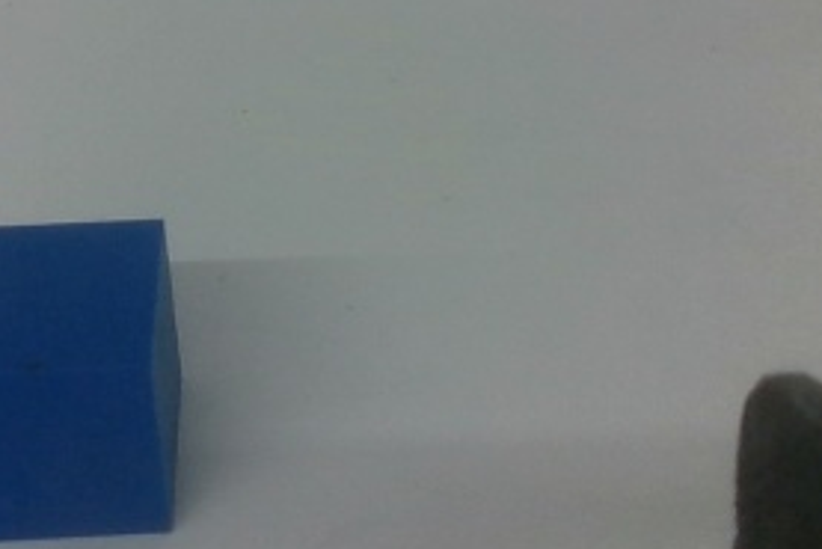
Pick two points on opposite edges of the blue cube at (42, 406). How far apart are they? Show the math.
Actual size ~ 6.8 cm
Edges: (34, 227), (49, 539)
Size in the image = sqrt((49 - 34)**2 + (539 - 227)**2) = 312 px
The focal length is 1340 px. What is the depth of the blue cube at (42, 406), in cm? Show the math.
Distance = focal length * actual size / size in the image = 1340 * 6.8 / 312 = 29.2 cm
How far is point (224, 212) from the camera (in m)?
0.40
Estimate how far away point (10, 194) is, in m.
0.41
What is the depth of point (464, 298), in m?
0.36
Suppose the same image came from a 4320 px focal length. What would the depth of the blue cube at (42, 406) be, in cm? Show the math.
Distance = focal length * actual size / size in the image = 4320 * 6.8 / 312 = 94.2 cm
